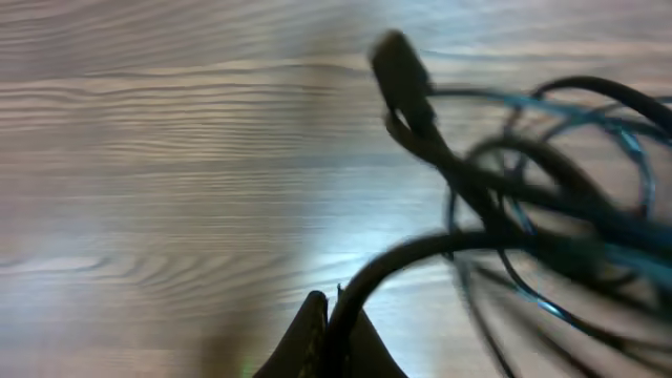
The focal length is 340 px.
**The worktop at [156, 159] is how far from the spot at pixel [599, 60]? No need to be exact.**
Around 0.33m.

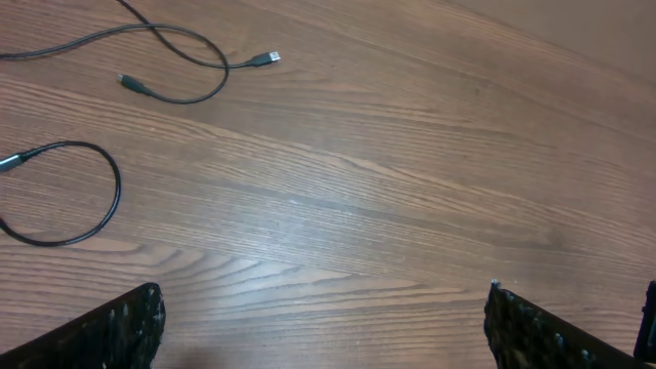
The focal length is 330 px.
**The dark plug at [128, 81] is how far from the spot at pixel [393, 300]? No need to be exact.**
Around 0.44m.

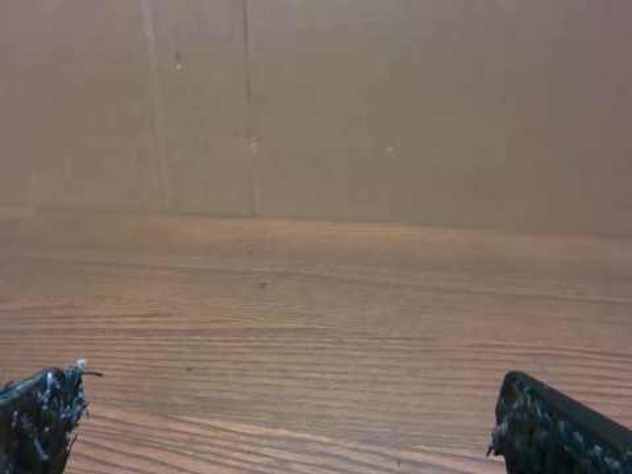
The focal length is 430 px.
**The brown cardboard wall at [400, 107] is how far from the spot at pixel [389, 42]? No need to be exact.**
Around 0.08m.

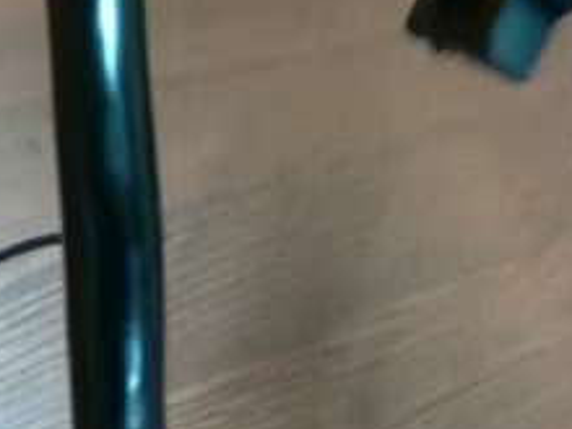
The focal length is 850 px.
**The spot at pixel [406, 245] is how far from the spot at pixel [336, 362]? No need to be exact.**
Around 0.11m.

